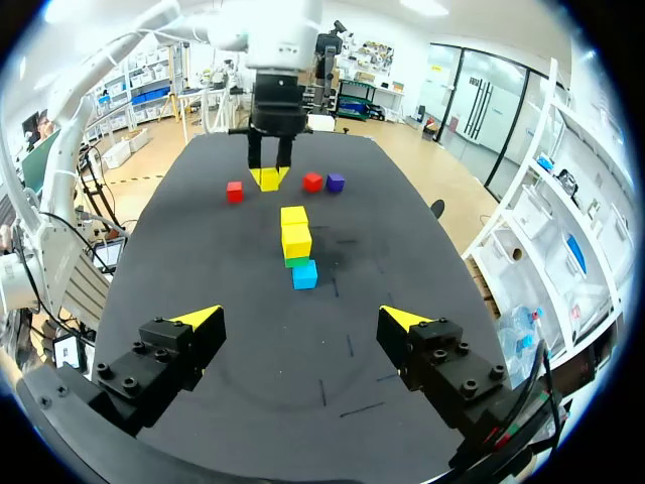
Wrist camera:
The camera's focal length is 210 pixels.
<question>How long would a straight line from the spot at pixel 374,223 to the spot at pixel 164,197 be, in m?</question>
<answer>Just about 0.464 meters.</answer>
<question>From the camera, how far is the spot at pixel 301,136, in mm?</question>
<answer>682 millimeters, roughly.</answer>
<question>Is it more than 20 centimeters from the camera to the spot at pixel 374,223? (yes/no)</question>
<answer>yes</answer>
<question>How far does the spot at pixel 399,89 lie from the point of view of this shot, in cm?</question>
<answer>I'd estimate 337.9 centimeters.</answer>
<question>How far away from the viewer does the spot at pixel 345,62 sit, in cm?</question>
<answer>It's about 295.9 centimeters away.</answer>
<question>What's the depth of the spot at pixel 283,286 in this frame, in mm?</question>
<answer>About 297 millimeters.</answer>
